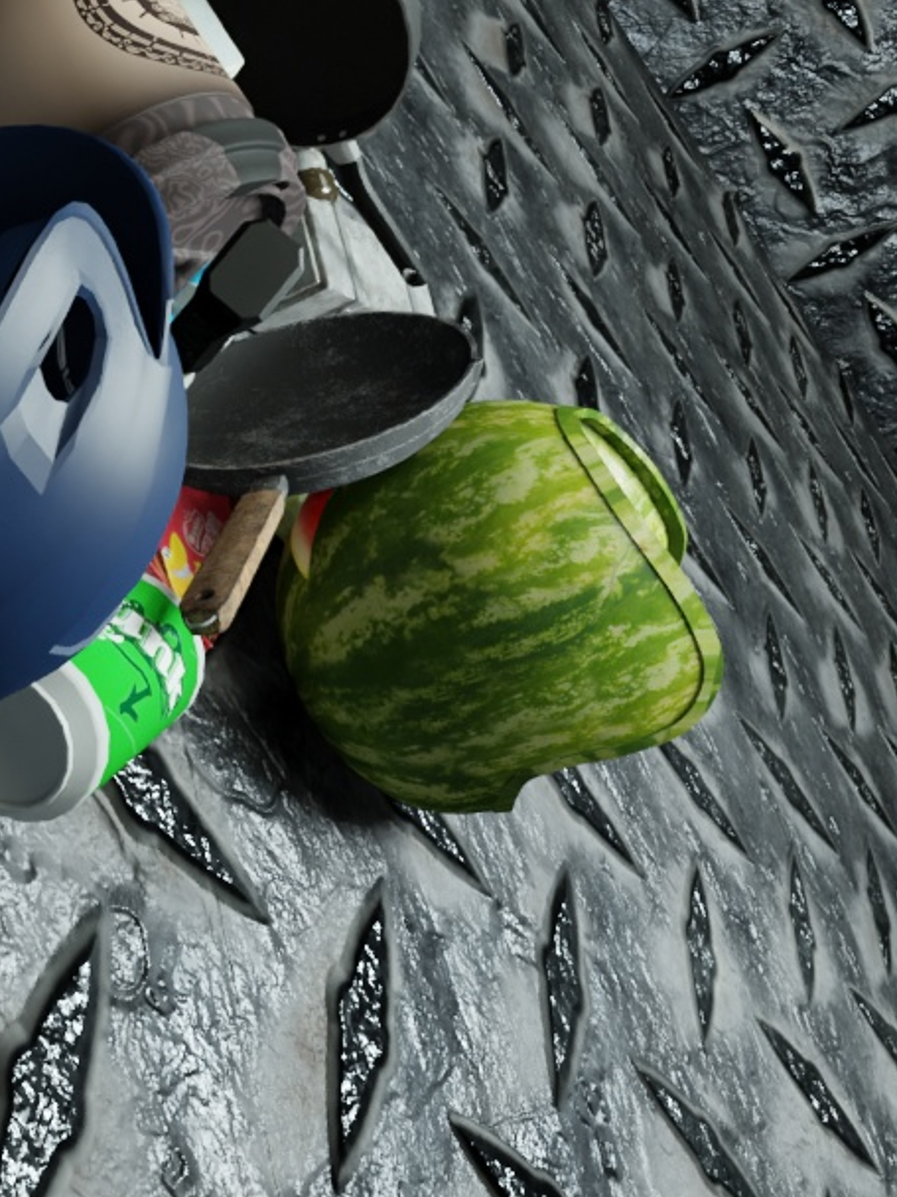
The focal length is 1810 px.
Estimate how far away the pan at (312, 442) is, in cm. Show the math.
Opposite edges: (181, 611), (477, 337)
True size ≈ 22.0 cm
Size in the image = √((477 - 181)² + (611 - 337)²) = 403 px
Distance = focal length × true size / size in the image = 1810 × 22.0 / 403 = 98.8 cm
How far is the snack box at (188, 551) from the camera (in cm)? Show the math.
Opposite edges: (221, 496), (171, 601)
True size ≈ 6.9 cm
Size in the image = √((221 - 171)² + (601 - 496)²) = 116 px
Distance = focal length × true size / size in the image = 1810 × 6.9 / 116 = 107.7 cm
